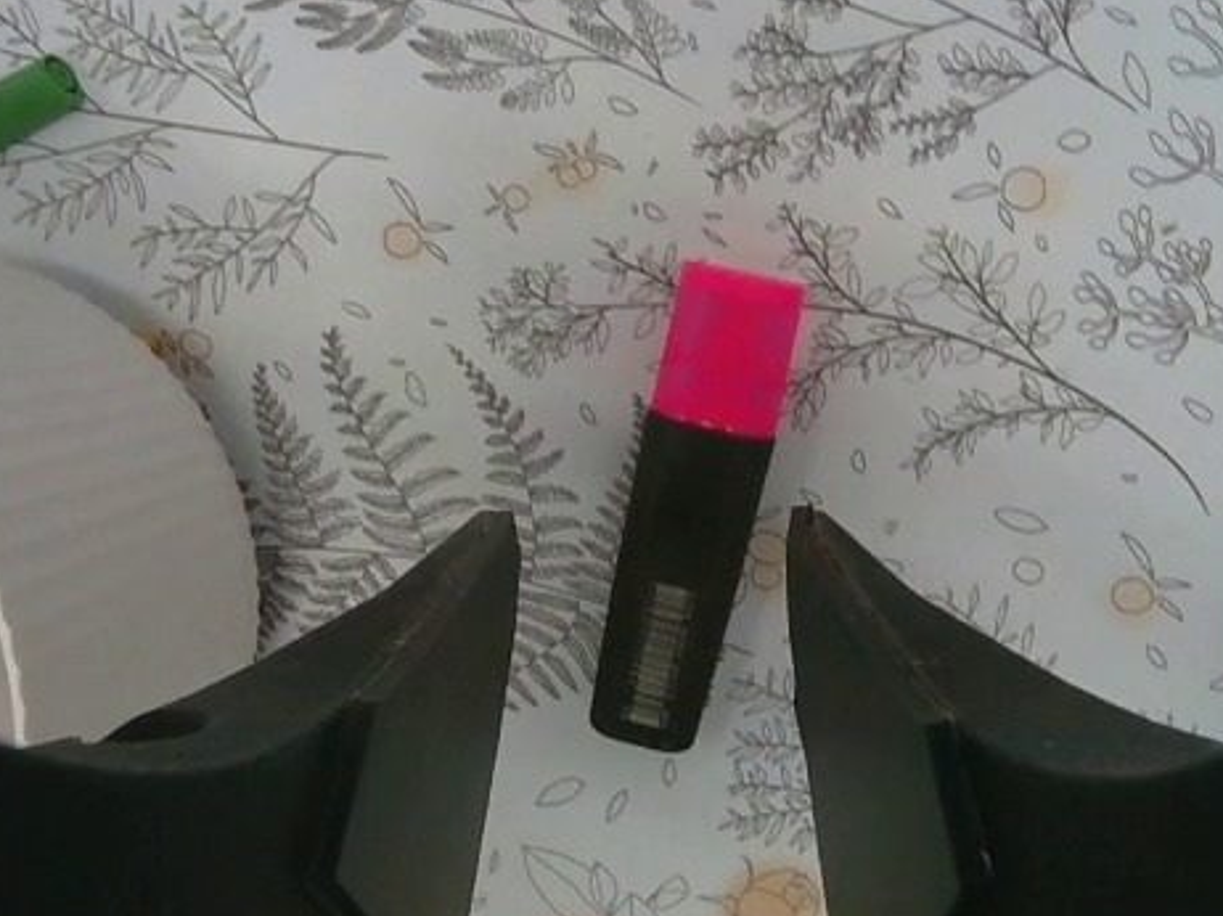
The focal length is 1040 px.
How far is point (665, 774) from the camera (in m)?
0.238
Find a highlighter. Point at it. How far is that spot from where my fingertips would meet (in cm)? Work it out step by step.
Where the fingertips would meet: at (650, 534), depth ≈ 14.9 cm
Highlighter: at (708, 430), depth ≈ 21.2 cm
Forward = object depth − fingertip depth = 21.2 − 14.9 = 6.3 cm
Right of the fingertips ≈ 1.1 cm
Down from the fingertips ≈ -1.3 cm
Distance = √(forward² + right² + down²) = √(6.3² + 1.1² + (-1.3)²) = 6.5 cm
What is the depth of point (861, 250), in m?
0.221
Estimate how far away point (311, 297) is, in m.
0.236
